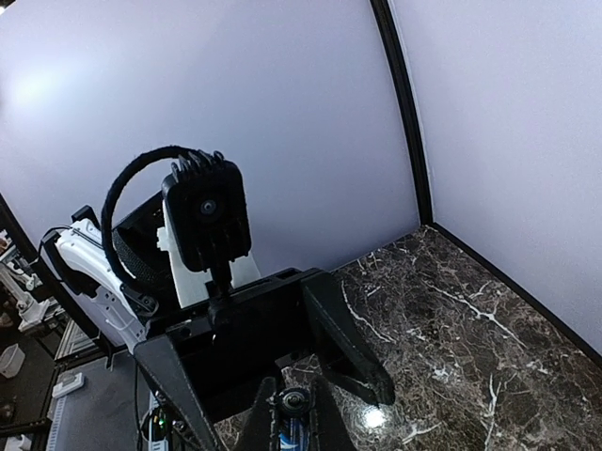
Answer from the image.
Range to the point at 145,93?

Depth: 58.0 cm.

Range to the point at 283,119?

Depth: 68.6 cm.

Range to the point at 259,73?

Depth: 62.8 cm.

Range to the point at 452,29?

Depth: 47.1 cm.

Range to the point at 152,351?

Depth: 13.4 cm.

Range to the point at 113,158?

Depth: 61.6 cm.

